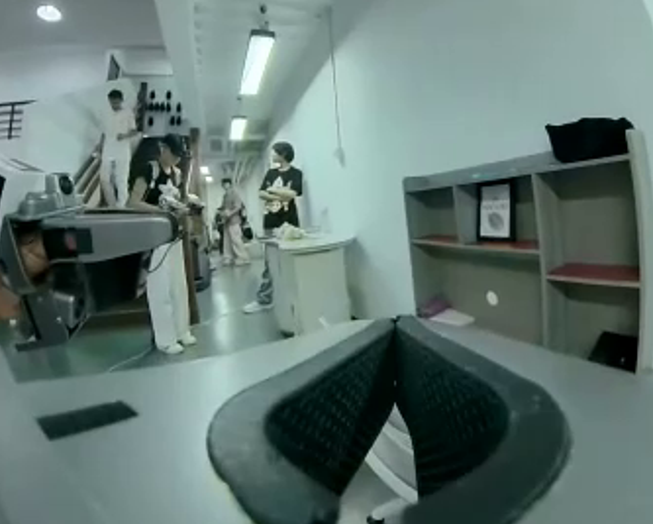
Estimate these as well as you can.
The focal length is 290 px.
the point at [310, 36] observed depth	2300 millimetres
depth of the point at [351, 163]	1896 millimetres
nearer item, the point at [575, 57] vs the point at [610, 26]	The point at [610, 26]
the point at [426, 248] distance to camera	1248 millimetres
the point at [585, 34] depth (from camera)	423 millimetres
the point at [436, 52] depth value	958 millimetres
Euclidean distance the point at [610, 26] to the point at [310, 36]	2652 millimetres
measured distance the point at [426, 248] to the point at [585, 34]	996 millimetres
